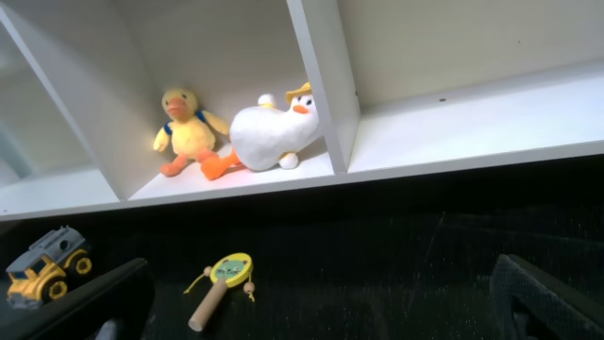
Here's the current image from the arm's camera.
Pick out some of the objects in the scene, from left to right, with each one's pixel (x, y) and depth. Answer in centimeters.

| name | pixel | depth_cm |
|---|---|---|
| yellow toy truck | [38, 277] | 39.9 |
| white shelf | [82, 187] | 52.8 |
| yellow duck plush toy | [191, 136] | 47.0 |
| yellow rattle drum | [232, 270] | 34.4 |
| white duck plush toy | [263, 136] | 34.9 |
| white shelf | [315, 161] | 35.3 |
| white shelf | [558, 114] | 29.7 |

